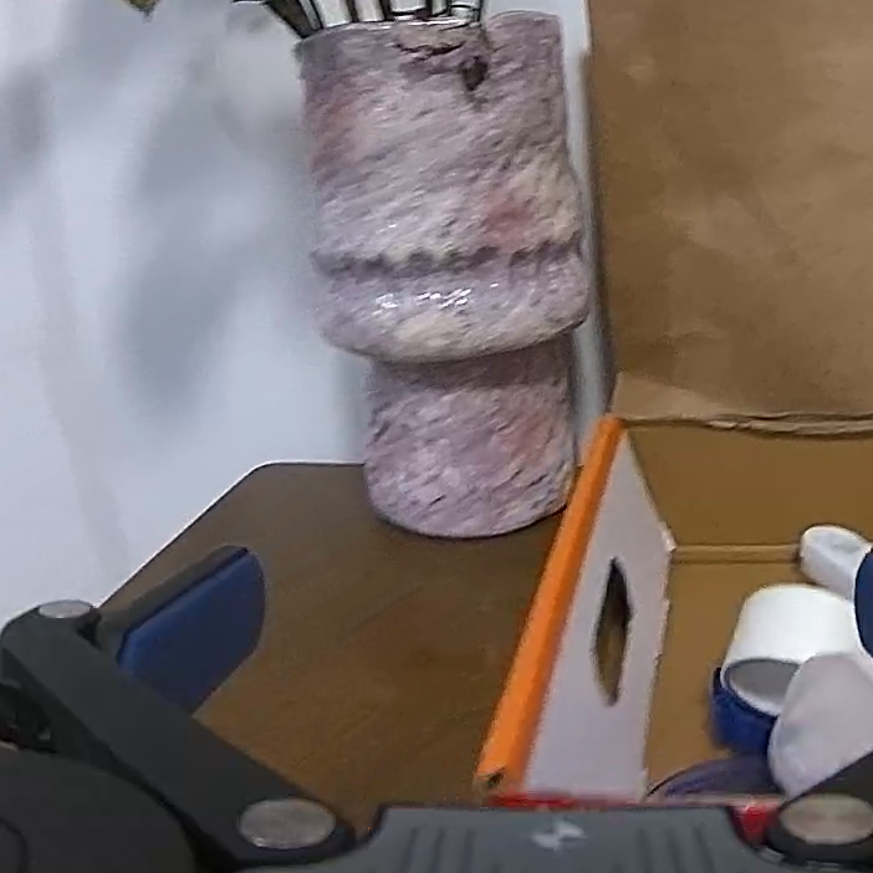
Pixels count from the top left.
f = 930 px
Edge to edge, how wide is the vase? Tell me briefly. The physical width of the vase comes out to 127 mm.
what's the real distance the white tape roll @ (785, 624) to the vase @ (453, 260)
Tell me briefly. Going straight from the white tape roll @ (785, 624) to the vase @ (453, 260) covers 211 mm.
